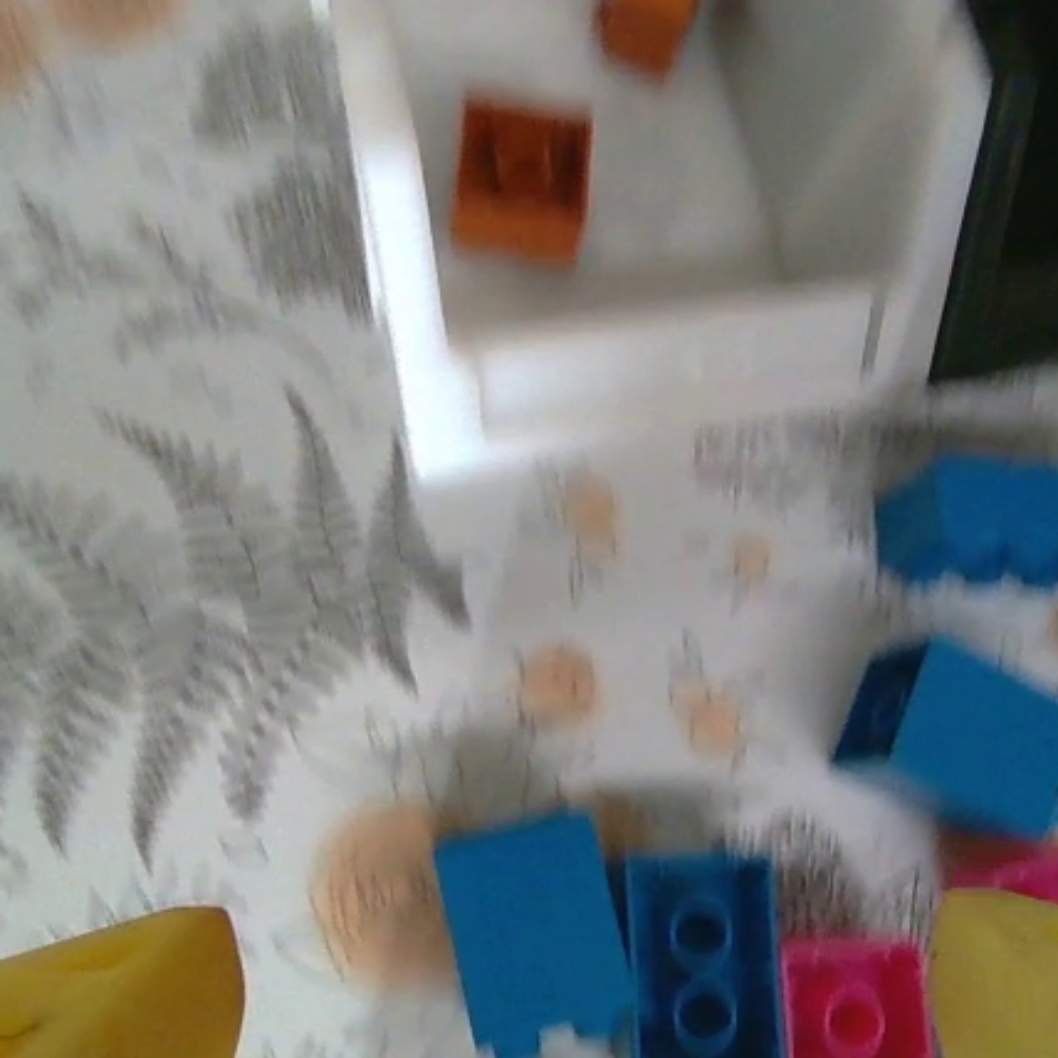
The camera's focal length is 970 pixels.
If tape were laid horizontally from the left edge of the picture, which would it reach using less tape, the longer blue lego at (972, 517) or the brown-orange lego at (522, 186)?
the brown-orange lego
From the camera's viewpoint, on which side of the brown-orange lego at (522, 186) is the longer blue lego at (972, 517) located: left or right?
right
